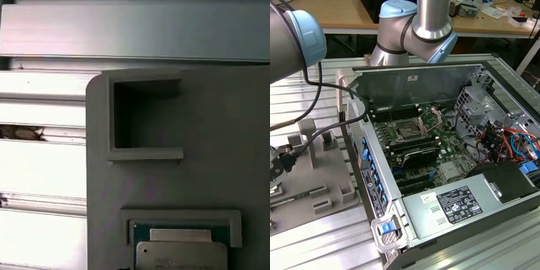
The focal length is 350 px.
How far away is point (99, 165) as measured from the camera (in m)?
0.182

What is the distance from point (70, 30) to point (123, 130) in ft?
0.239

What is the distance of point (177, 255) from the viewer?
6.35 inches

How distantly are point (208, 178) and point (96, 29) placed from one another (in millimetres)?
102

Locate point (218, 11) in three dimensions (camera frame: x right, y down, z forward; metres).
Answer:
(0.044, -0.066, 0.194)

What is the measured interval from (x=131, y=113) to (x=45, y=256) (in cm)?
9.3

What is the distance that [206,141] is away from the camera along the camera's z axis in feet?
0.593

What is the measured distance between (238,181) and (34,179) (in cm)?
10.9

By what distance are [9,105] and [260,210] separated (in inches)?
5.78

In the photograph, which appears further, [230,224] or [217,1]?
[217,1]

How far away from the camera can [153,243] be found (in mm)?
163

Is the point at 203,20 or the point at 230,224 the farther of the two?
the point at 203,20

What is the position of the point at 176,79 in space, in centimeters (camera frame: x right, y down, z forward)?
(1.7, -2.3, 15.1)

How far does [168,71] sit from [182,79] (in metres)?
0.036

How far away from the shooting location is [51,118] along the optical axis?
0.194 meters

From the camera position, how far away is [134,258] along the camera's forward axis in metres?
0.169

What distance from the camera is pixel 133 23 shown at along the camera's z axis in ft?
0.642

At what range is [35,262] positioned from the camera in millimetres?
186

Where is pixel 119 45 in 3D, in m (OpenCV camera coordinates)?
(-0.009, -0.049, 0.195)

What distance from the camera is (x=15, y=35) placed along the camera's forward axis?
0.653ft
